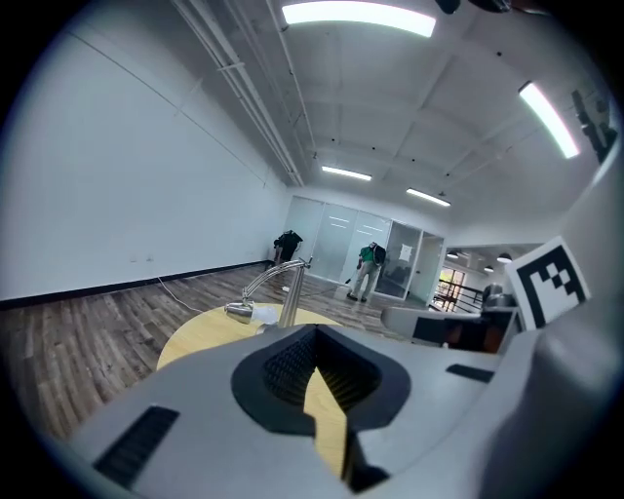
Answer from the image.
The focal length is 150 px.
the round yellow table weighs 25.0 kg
Operator: Between the surface at (374, 240) and the surface at (427, 157), which is nearer the lens?
Robot: the surface at (427, 157)
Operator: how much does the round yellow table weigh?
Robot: the round yellow table weighs 25.0 kg.
Operator: Camera-to-surface at (256, 181) range (cm)?
Robot: 306 centimetres
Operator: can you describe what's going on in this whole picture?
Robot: it's a wide fisheye view of a big room with white walls, a wood-look floor and long bright ceiling lights. a gripper takes up the front, with a round yellow table just past it. further back, someone in a green top stands near some glass panels.
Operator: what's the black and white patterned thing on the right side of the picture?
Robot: a square printed marker
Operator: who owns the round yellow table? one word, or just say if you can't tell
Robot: unknown
